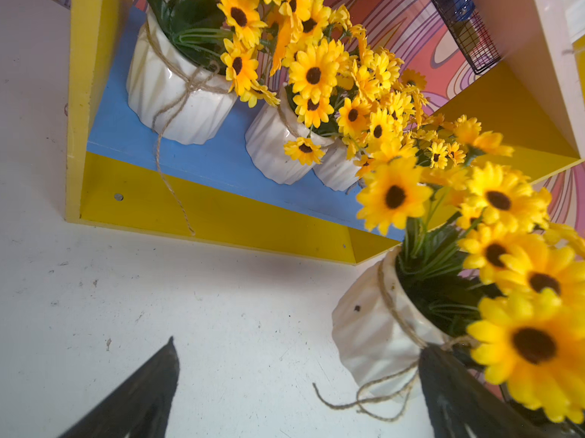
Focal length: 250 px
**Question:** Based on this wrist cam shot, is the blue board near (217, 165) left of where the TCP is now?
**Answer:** Yes

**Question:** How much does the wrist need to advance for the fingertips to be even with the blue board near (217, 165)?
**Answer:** The blue board near (217, 165): 20.0 centimetres.

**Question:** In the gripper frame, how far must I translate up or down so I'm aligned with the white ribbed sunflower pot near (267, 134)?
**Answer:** The up/down offset of the white ribbed sunflower pot near (267, 134) from the tool axis, in the gripper frame, is 3.8 centimetres up.

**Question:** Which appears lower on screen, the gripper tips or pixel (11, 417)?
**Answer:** In the photo, pixel (11, 417) appears lower than the gripper tips.

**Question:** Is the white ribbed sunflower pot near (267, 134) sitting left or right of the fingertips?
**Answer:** left

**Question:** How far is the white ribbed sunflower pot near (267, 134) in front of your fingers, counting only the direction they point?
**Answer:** The white ribbed sunflower pot near (267, 134) is 22.3 centimetres ahead.

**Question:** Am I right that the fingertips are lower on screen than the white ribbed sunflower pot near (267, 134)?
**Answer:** Yes.

